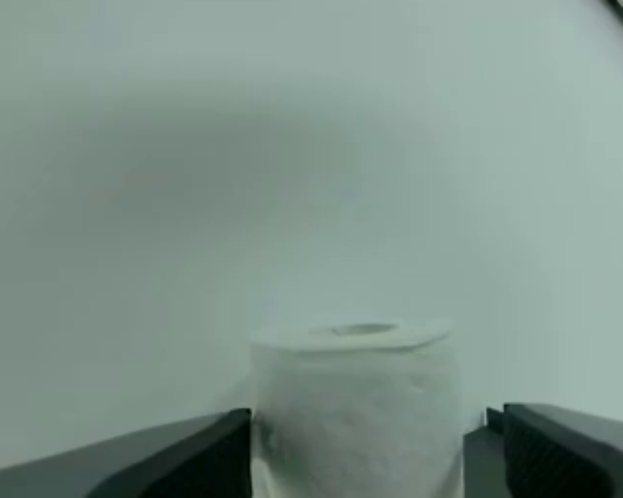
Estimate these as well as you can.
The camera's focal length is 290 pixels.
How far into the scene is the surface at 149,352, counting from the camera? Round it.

The surface at 149,352 sits about 14 cm away.

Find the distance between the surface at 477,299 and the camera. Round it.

I'd estimate 19 cm.

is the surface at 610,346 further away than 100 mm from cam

Yes.

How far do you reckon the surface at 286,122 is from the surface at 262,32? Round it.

~8 cm

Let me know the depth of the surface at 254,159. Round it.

Estimated at 17 cm.

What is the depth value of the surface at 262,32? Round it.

It's 19 cm away.

